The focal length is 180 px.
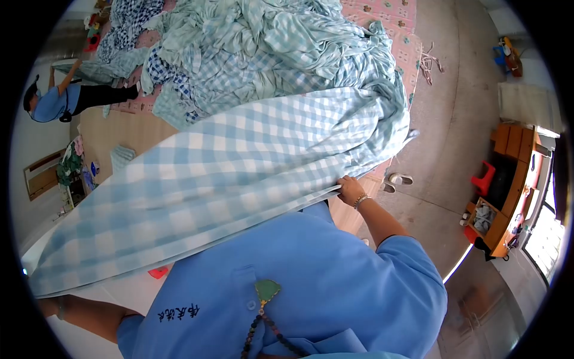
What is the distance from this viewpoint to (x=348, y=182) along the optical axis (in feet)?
1.931

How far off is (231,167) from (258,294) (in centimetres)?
29.0

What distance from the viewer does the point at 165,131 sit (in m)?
1.453

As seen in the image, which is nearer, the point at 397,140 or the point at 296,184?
the point at 296,184

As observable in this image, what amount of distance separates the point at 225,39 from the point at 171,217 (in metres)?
1.051

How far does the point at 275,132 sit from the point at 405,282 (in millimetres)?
537

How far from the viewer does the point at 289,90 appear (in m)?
1.077

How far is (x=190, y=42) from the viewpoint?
85.7 centimetres

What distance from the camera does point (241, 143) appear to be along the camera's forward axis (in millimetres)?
461

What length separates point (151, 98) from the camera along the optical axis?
1265 millimetres

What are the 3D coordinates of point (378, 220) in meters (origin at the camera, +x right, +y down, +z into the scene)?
(0.239, 0.109, 0.442)

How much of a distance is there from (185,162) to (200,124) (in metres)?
0.098

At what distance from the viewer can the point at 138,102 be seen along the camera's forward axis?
1.273m

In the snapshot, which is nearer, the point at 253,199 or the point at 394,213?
the point at 253,199

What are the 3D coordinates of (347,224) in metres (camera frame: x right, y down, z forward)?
(0.462, 0.353, 1.375)

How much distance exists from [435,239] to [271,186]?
2.241 meters

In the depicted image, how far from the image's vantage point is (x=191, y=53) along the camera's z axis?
87.4 cm

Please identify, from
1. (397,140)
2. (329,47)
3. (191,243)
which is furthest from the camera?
(397,140)

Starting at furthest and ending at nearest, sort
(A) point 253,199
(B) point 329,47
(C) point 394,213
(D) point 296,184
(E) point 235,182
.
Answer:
(C) point 394,213 → (B) point 329,47 → (D) point 296,184 → (E) point 235,182 → (A) point 253,199

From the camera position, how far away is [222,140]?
41.2 centimetres

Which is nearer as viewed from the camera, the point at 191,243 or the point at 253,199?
the point at 191,243

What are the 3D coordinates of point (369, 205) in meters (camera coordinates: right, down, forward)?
(0.227, 0.073, 0.480)

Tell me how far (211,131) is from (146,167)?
17.8cm
